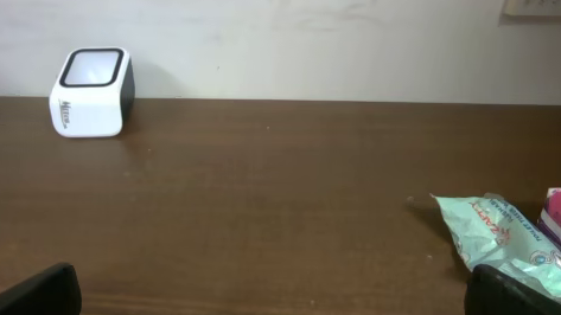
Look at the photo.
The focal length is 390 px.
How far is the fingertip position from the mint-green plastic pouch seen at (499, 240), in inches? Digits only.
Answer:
10.8
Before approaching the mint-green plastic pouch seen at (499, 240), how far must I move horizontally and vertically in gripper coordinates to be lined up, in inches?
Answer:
7.1 to the right, 4.8 down
